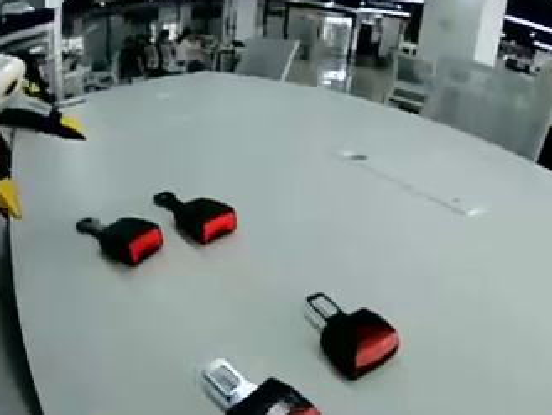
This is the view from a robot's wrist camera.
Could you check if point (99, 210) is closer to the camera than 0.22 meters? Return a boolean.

False

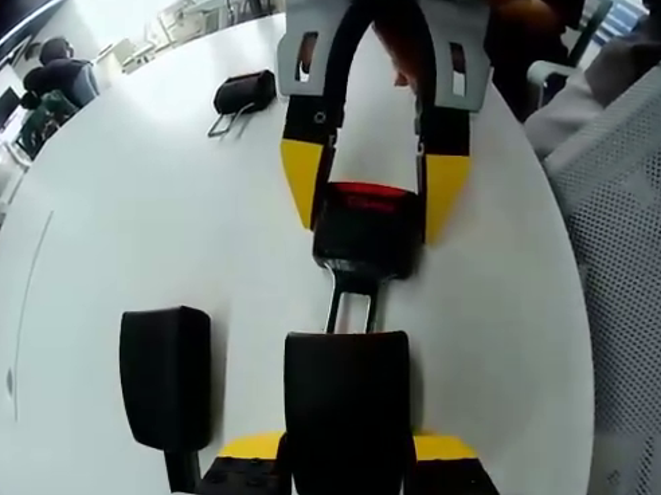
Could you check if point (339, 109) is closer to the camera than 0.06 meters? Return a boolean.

False

